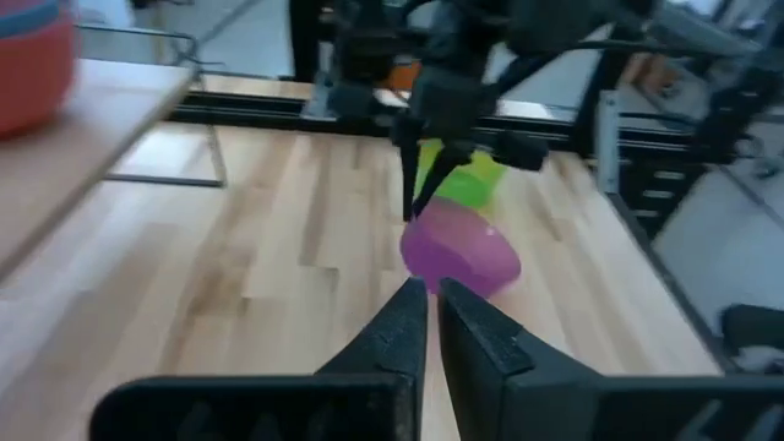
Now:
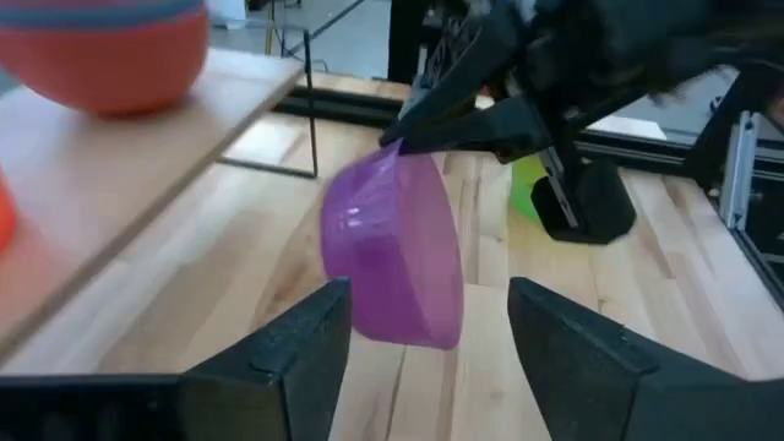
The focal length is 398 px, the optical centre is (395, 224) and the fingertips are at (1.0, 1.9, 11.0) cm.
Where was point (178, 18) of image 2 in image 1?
[39, 33]
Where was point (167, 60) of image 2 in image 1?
[29, 77]
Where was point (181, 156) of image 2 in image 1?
[62, 178]
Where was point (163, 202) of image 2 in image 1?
[43, 231]
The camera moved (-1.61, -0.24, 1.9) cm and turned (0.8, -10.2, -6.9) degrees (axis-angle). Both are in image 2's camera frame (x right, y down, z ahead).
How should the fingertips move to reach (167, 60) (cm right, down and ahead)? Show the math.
Same point in image 1: (29, 77)
Lens distortion: small
With the camera's turn undone = (29, 77) rotated by (-0.8, 10.2, 6.9) degrees = (160, 68)
Parallax in y = 68 - 60 = 8 px, too small to triangulate
Depth ≈ 27.3 cm
Right of the camera ≈ -15.8 cm
Down from the camera ≈ -11.4 cm
Offset = (right, down, depth) - fingertips = (-15.8, -11.4, 27.3) - (1.0, 1.9, 11.0) = (-16.8, -13.3, 16.3) cm
Between the fingers? no
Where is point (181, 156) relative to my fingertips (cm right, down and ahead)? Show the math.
Same point in image 1: (62, 178)
Lens distortion: small
With the camera's turn undone = (62, 178) rotated by (-0.8, 10.2, 6.9) degrees = (175, 158)
Parallax in x = 175 - 181 = -6 px, too small to triangulate
Depth ≈ 27.2 cm
Right of the camera = (x - centre x) * depth / focal length = (181 - 395) * 27.2 / 398 = -14.6 cm
Down from the camera = (y - centre y) * depth / focal length = (156 - 224) * 27.2 / 398 = -4.6 cm
Offset = (right, down, depth) - fingertips = (-14.6, -4.6, 27.2) - (1.0, 1.9, 11.0) = (-15.6, -6.5, 16.2) cm
Between the fingers? no
